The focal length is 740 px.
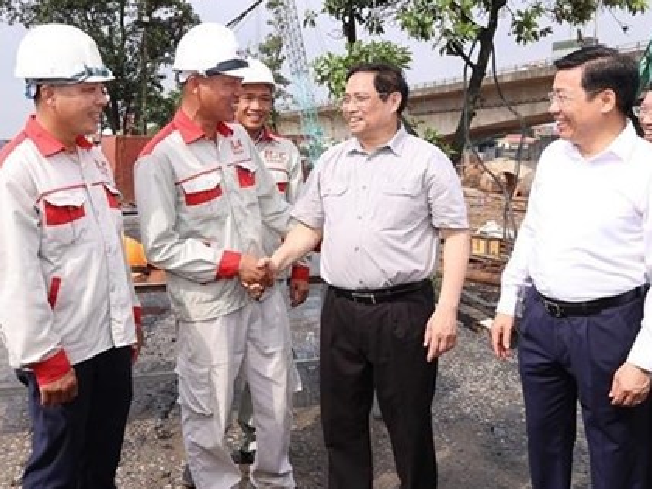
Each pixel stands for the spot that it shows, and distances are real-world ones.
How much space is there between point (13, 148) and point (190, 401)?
1130 mm

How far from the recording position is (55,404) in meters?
2.21

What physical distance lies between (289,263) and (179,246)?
44 cm

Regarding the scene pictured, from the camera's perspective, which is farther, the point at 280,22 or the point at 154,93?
the point at 280,22

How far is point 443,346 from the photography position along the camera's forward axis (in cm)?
256

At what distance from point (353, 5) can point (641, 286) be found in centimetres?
467

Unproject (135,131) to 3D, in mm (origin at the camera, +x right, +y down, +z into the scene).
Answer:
(-5083, -3027, 19706)

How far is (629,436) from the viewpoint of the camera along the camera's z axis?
2.39m

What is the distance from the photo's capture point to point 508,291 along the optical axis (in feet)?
8.85

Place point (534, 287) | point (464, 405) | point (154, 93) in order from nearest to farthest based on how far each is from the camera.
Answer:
point (534, 287)
point (464, 405)
point (154, 93)

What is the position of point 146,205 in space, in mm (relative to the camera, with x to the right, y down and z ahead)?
(-654, -141, 2689)

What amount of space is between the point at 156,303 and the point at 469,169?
27.3 feet

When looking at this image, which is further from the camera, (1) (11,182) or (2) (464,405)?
(2) (464,405)

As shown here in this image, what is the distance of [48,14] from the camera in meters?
18.2

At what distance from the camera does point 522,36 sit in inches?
267

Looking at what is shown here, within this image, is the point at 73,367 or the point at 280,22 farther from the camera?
the point at 280,22

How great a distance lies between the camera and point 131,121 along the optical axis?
19.6 m

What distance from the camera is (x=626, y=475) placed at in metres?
2.41

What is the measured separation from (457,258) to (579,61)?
30.0 inches

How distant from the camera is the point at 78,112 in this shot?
2326 mm

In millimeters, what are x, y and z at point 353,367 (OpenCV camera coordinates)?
(99, 450, 2727)

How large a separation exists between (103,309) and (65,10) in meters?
17.6

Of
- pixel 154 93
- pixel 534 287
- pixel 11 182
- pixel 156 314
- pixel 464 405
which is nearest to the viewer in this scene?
pixel 11 182
